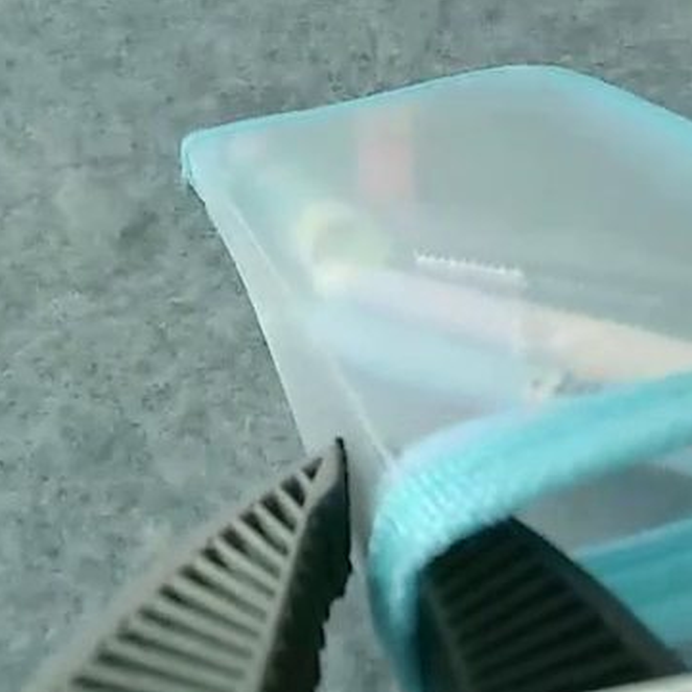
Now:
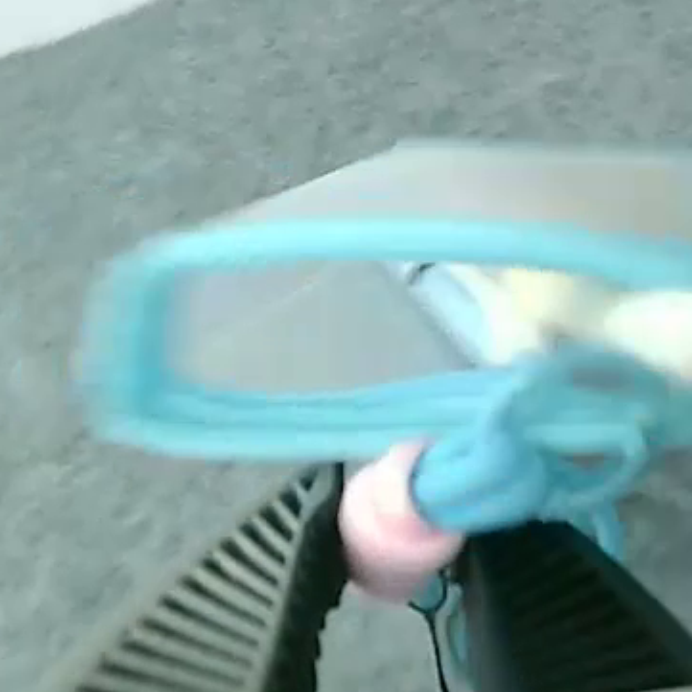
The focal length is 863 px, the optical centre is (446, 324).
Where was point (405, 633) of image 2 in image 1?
hidden
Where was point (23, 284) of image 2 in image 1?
[82, 84]
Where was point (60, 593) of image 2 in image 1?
[66, 437]
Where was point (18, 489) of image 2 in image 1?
[39, 313]
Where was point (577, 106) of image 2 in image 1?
out of view
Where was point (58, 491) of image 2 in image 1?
[82, 328]
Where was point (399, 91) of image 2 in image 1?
out of view
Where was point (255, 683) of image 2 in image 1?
on the gripper
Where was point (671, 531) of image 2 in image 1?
out of view
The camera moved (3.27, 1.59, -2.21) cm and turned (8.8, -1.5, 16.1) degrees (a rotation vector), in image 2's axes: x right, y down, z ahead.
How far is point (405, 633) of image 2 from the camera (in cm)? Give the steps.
Same point in image 1: hidden, so can't triangulate
Estimated depth ≈ 23.1 cm
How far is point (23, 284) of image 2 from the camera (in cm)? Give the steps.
Same point in image 1: (82, 84)
Lens distortion: small
With the camera's turn undone = (82, 84) rotated by (-8.8, 1.5, -16.1) degrees = (83, 325)
Disparity in x = 83 − 23 = 60 px
Pixels from centre = 83 − 446 = -363 px
Depth = (focal length × move right − pixels from centre × move ahead) / disparity = (863 × 3.27 − (-363) × (-2.21)) / 60 = (2822.01 − 802.23) / 60 = 2019.78 / 60 = 33.7 cm
